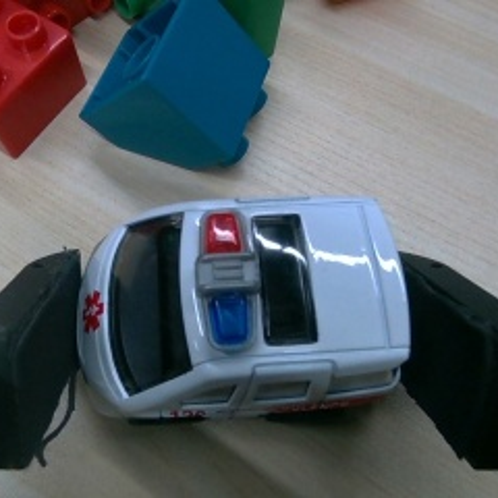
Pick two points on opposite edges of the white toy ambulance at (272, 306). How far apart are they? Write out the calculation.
Actual size ≈ 5.5 cm
Opposite edges: (80, 315), (408, 301)
Apparent size = √((408 − 80)² + (315 − 301)²) = 328 px
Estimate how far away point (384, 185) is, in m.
0.12
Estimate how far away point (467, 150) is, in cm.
12.4
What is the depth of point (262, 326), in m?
0.07
